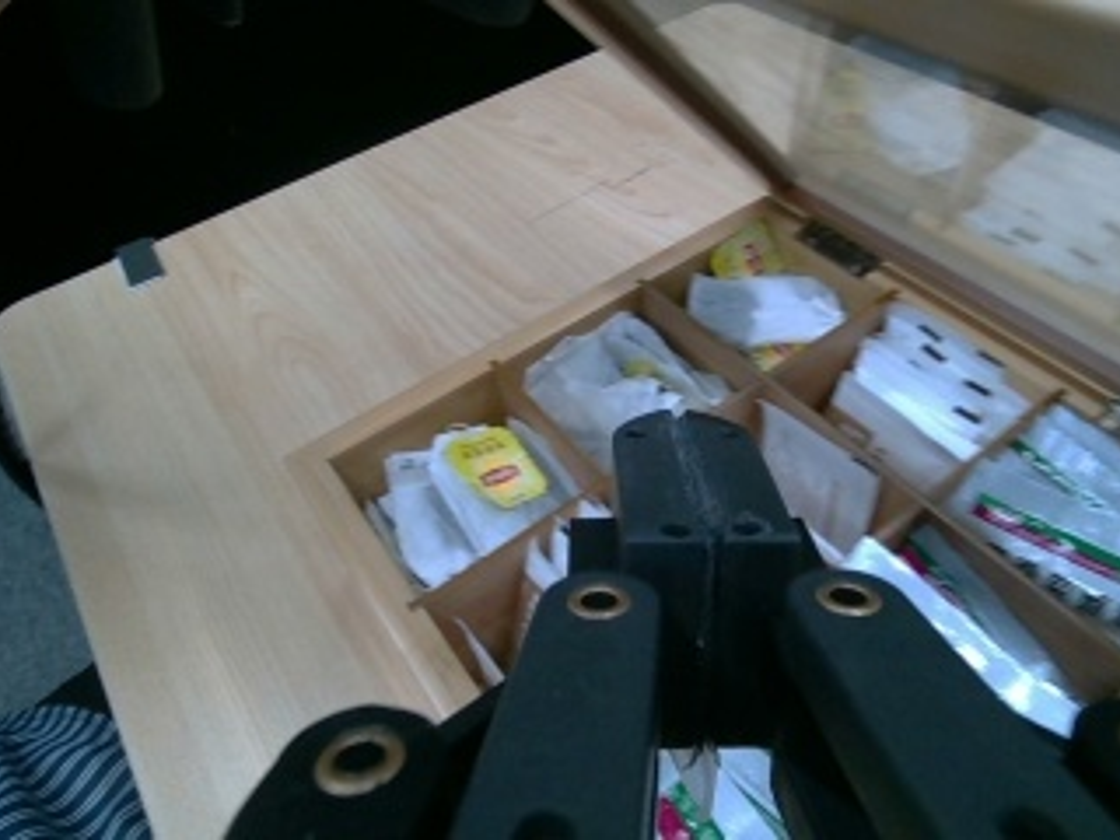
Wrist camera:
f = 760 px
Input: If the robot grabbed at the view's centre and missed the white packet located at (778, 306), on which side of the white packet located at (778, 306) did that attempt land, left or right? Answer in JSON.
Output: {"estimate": "left"}
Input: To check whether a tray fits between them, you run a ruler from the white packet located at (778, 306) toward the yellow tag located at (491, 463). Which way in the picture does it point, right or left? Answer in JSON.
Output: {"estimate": "left"}
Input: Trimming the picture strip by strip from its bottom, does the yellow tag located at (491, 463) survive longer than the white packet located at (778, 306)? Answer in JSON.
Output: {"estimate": "no"}
